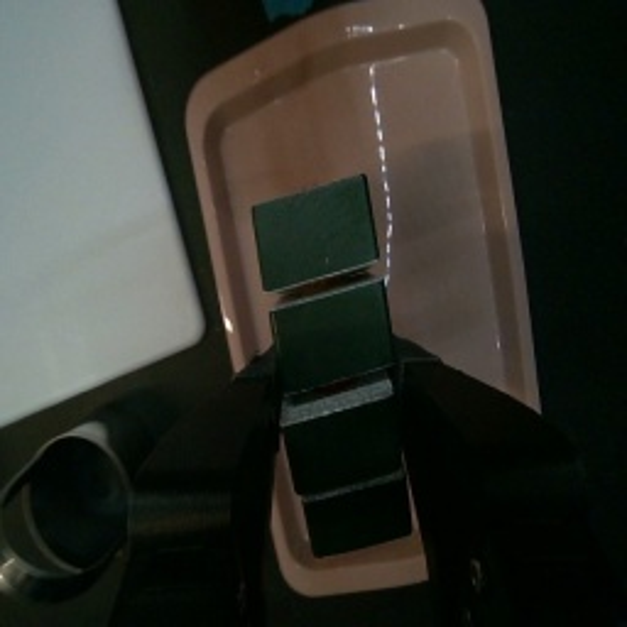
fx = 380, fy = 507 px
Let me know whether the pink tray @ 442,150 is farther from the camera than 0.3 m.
no
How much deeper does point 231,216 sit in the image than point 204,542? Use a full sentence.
Depth-wise, point 231,216 exceeds point 204,542 by 0.133 m.
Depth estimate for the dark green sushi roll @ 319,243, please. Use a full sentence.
The picture puts the dark green sushi roll @ 319,243 at a depth of 0.103 m.
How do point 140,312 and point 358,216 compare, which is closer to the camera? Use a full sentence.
For point 140,312 versus point 358,216, closer to the camera is point 358,216.
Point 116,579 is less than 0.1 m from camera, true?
no
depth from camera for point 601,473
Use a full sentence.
Along the camera's viewing axis, point 601,473 is 0.213 m out.
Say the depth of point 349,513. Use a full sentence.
Looking through the camera, point 349,513 is about 0.107 m away.
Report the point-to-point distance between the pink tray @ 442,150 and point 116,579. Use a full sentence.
Measured point to point, the pink tray @ 442,150 and point 116,579 are 0.263 m apart.
